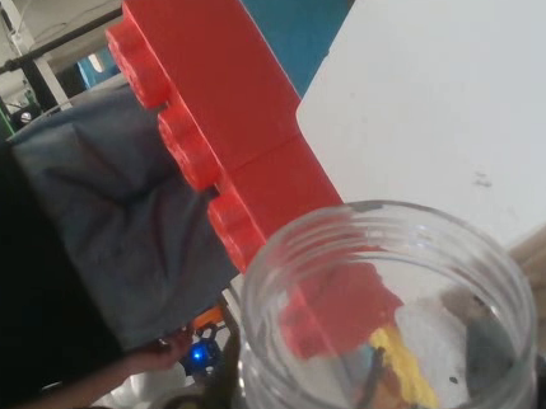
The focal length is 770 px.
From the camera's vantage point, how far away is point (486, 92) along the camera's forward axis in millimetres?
457

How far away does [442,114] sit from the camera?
1.708 feet

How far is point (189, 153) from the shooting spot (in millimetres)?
1061

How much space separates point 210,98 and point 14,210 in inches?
12.72

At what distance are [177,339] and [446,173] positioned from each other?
76.3 cm

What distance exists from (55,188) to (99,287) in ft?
0.523

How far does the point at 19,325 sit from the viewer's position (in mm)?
1066

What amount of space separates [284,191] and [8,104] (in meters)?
1.947

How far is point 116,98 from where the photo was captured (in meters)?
1.219

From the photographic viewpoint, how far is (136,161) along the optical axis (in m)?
1.181

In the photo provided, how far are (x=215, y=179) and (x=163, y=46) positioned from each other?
0.651 feet

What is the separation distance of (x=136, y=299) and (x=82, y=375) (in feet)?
0.486

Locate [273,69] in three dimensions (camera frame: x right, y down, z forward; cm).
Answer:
(0.0, -18.8, 107.3)

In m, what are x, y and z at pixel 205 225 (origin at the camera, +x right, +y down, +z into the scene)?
(-0.104, 0.032, 1.183)

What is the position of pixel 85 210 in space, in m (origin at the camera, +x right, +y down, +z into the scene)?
(-0.275, 0.008, 1.121)

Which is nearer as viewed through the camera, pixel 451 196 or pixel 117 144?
pixel 451 196

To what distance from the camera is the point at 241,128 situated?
1052 mm

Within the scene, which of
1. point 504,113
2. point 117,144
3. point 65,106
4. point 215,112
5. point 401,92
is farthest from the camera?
point 65,106

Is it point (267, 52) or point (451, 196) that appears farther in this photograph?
point (267, 52)

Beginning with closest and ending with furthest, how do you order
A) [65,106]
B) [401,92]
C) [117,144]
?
[401,92] → [117,144] → [65,106]

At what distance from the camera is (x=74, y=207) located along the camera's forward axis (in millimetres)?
1115

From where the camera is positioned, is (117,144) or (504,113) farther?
(117,144)

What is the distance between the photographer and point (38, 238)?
108.4cm
